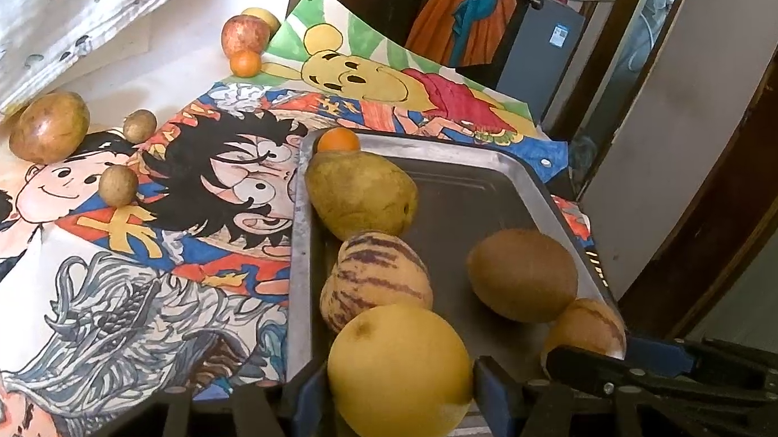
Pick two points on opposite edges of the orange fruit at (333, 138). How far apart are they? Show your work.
Physical span ≈ 3.0 cm
Edge pixels: (319, 139), (358, 138)
Apparent span = √((358 - 319)² + (139 - 138)²) = 39 px
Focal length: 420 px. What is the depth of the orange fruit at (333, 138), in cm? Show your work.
Distance = focal length · physical span / apparent span = 420 · 3.0 / 39 = 32.3 cm
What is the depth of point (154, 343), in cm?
16.1
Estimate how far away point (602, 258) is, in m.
1.384
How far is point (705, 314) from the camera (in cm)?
70.1
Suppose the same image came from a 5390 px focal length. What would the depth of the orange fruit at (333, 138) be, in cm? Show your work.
Distance = focal length · physical span / apparent span = 5390 · 3.0 / 39 = 414.6 cm
